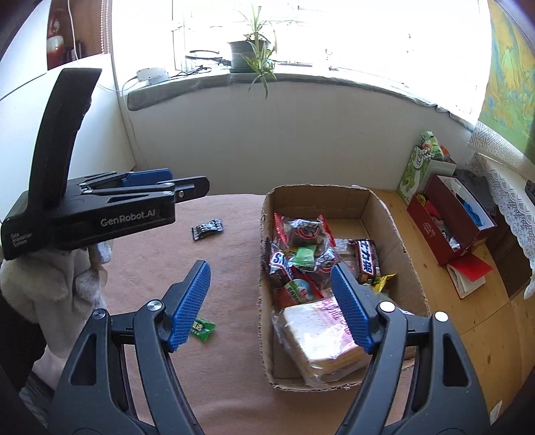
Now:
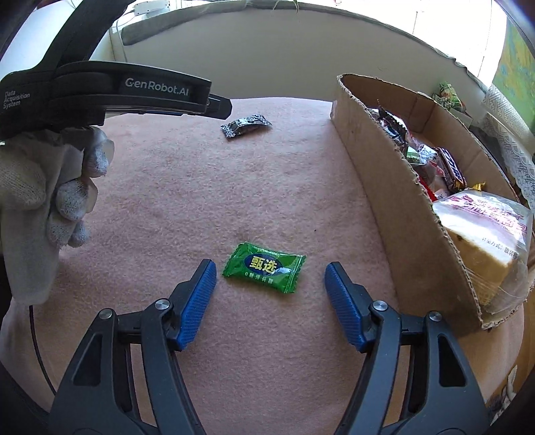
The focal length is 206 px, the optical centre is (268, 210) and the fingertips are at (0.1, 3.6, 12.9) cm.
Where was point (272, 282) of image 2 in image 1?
[198, 334]
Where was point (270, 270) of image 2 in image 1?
[198, 329]
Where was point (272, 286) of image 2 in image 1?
[198, 336]
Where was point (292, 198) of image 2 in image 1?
[221, 290]
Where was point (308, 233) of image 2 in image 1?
[225, 312]
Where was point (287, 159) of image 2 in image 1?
[226, 261]
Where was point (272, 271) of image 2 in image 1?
[199, 329]
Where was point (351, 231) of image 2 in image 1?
[251, 313]
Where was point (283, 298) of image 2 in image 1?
[204, 343]
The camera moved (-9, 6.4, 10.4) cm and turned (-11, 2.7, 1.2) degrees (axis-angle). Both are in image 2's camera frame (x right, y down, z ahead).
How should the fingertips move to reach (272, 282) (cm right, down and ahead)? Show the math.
Match in image 1: (198, 334)
Lens distortion: too large to triangulate
Estimated depth ≈ 11.1 cm
Right of the camera = (x - centre x) * depth / focal length = (272 - 268) * 11.1 / 206 = 0.2 cm
Down from the camera = (y - centre y) * depth / focal length = (282 - 210) * 11.1 / 206 = 3.9 cm
Offset = (right, down, depth) - fingertips = (0.2, 3.9, 11.1) - (0.1, 3.6, 12.9) = (0.1, 0.3, -1.8) cm
Between the fingers? yes
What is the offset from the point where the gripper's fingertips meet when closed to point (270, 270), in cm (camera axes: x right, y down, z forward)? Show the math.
Match in image 1: (198, 329)
Lens distortion: too large to triangulate
Estimated depth ≈ 11.5 cm
Right of the camera = (x - centre x) * depth / focal length = (270 - 268) * 11.5 / 206 = 0.1 cm
Down from the camera = (y - centre y) * depth / focal length = (270 - 210) * 11.5 / 206 = 3.3 cm
Offset = (right, down, depth) - fingertips = (0.1, 3.3, 11.5) - (0.1, 3.6, 12.9) = (0.0, -0.3, -1.4) cm
Between the fingers? yes
